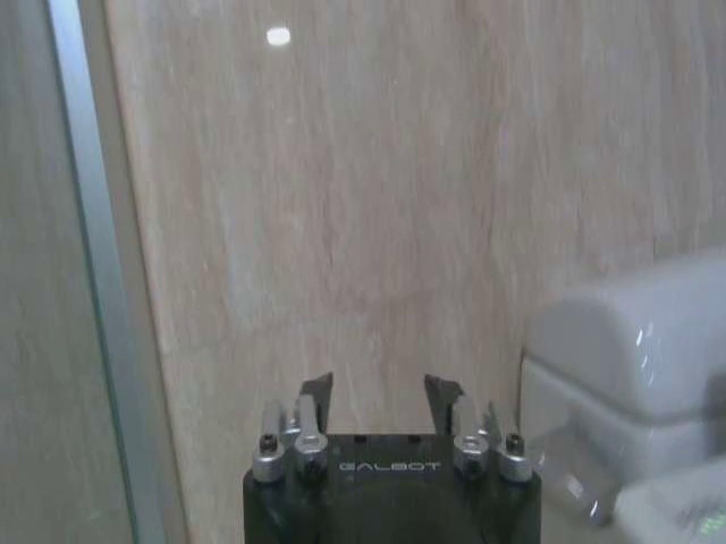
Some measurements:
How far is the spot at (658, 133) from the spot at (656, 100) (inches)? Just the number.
1.2

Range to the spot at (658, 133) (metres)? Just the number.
0.438

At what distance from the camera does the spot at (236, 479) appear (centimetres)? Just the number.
38.1

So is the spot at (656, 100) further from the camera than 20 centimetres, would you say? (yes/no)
yes

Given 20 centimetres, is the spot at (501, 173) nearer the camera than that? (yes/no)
no

